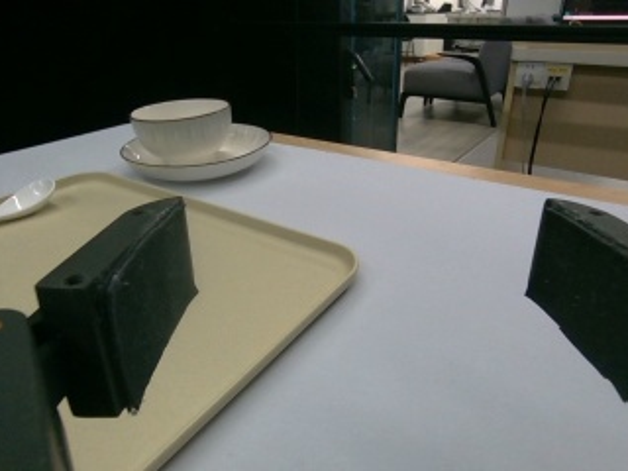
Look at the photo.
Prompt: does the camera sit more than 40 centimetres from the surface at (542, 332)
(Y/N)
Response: N

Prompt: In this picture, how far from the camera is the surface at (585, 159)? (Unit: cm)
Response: The surface at (585, 159) sits about 136.0 centimetres away.

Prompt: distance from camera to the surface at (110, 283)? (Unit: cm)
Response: Maybe 7.0 centimetres.

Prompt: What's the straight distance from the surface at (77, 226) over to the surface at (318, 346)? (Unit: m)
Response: The distance is about 0.279 metres.

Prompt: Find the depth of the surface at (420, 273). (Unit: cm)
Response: About 30.9 centimetres.

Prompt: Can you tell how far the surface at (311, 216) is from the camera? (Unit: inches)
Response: That's 16.0 inches.

